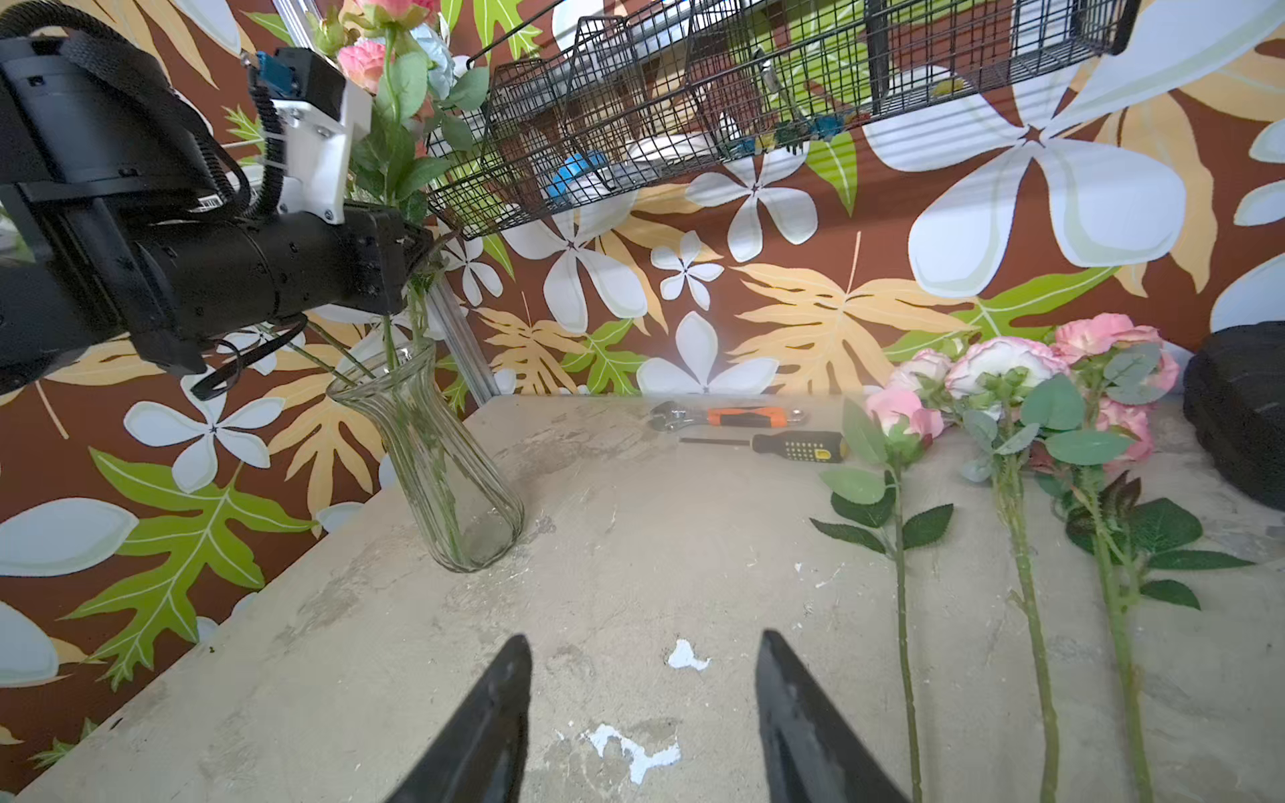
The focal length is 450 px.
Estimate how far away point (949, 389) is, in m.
0.394
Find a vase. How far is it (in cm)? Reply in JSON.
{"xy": [466, 506], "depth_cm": 45.7}
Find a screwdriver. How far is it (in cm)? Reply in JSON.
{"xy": [814, 447], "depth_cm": 43.8}
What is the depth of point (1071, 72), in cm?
34.2
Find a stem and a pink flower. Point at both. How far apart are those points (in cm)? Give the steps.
Stem: pixel (1010, 506), depth: about 31.1 cm
Pink flower: pixel (894, 403), depth: about 40.4 cm
Gap in the image plane: about 7.2 cm
Depth gap = 40.4 - 31.1 = 9.3 cm
Straight-line distance = sqrt(gap in the image plane^2 + depth gap^2) = sqrt(7.2^2 + 9.3^2) = 11.8 cm
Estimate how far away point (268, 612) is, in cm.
52.9
